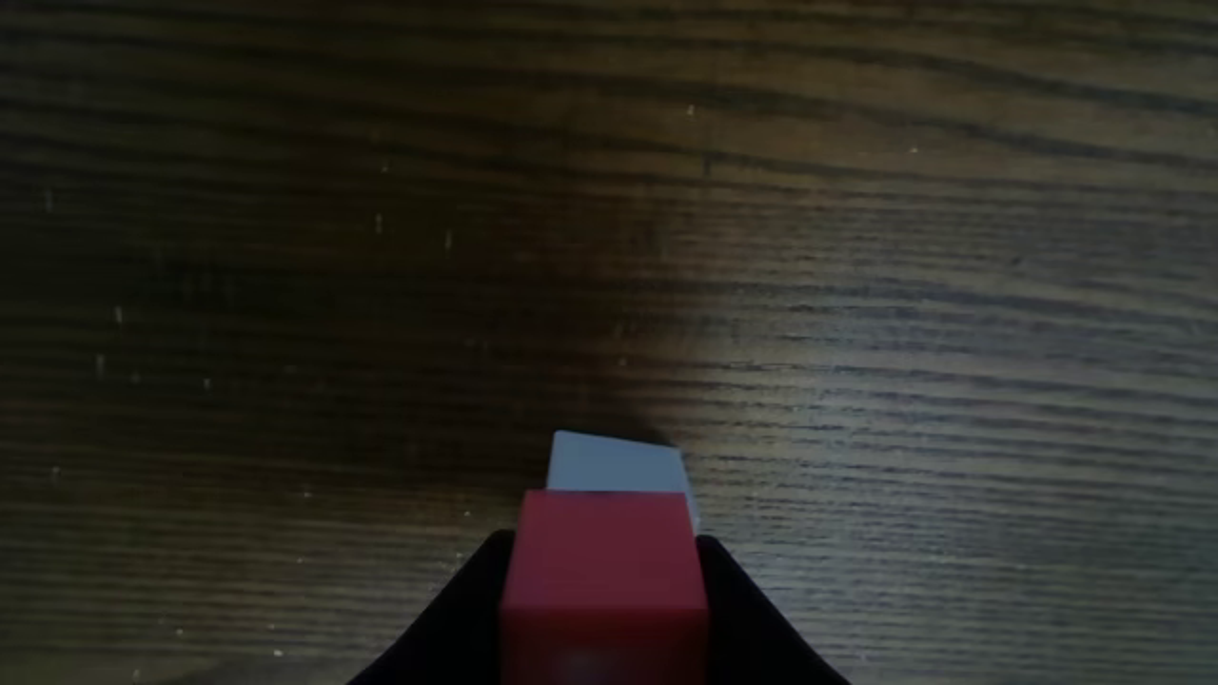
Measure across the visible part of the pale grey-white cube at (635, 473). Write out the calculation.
Physical size ≈ 2.8 cm
Edge pixels: (551, 455), (690, 486)
Size in pixels = sqrt((690 - 551)^2 + (486 - 455)^2) = 142 px
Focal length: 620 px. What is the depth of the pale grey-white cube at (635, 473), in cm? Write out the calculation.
Depth = focal length * physical size / size in pixels = 620 * 2.8 / 142 = 12.2 cm
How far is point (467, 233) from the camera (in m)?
0.115
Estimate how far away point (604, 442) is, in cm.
12.5
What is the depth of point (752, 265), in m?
0.118
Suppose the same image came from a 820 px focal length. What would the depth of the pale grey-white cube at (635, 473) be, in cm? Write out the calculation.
Depth = focal length * physical size / size in pixels = 820 * 2.8 / 142 = 16.2 cm
